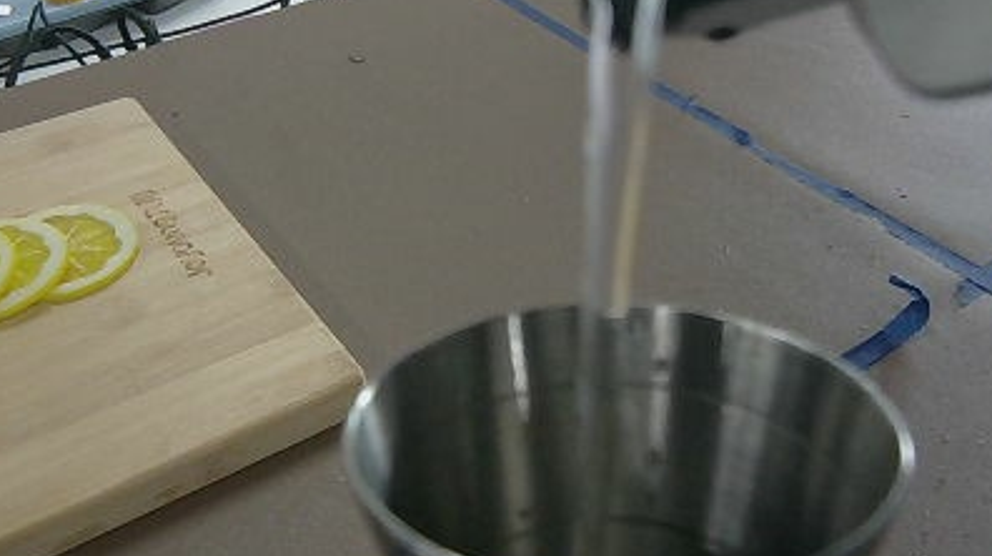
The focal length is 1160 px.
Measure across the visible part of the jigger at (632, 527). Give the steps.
Actual size ≈ 6.4 cm
Endpoints: (374, 527), (883, 527)
Size in pixels = 883 - 374 = 509 px
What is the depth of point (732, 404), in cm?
18.5
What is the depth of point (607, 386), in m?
0.190
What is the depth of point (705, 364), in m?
0.187
